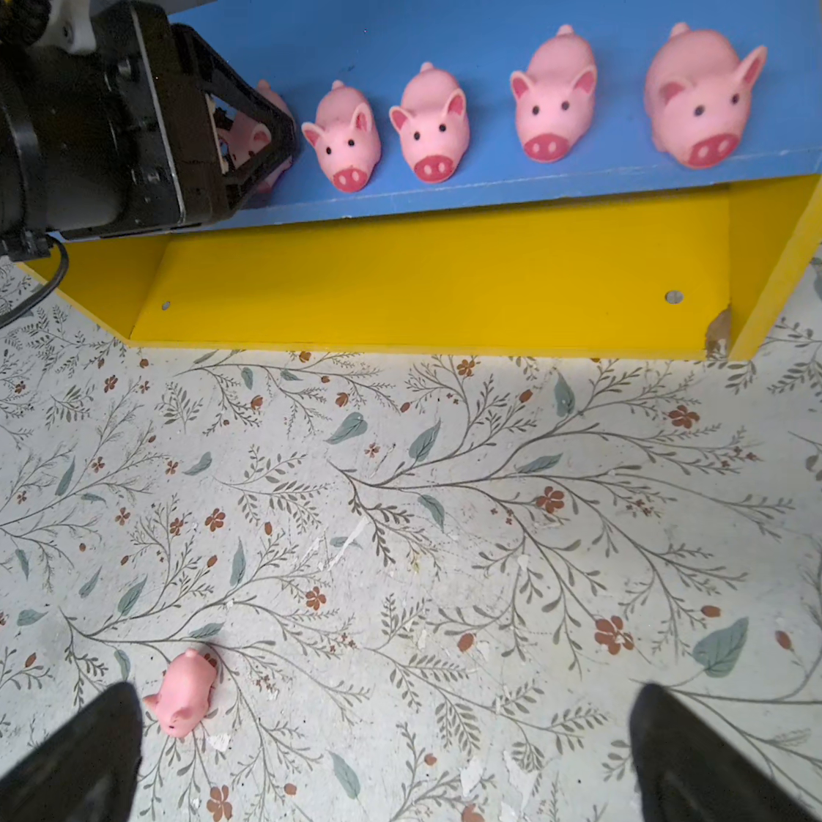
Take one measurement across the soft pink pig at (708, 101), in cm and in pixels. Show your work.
Actual size: about 3.8 cm
Opposite edges: (645, 81), (749, 115)
Size in pixels = sqrt((749 - 645)^2 + (115 - 81)^2) = 109 px
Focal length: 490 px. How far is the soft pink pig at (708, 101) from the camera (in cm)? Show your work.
Distance = focal length * actual size / size in pixels = 490 * 3.8 / 109 = 17.1 cm
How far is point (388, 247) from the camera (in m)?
0.404
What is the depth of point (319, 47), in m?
0.305
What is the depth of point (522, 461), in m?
0.315
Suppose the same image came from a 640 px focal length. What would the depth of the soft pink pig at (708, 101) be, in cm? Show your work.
Distance = focal length * actual size / size in pixels = 640 * 3.8 / 109 = 22.3 cm
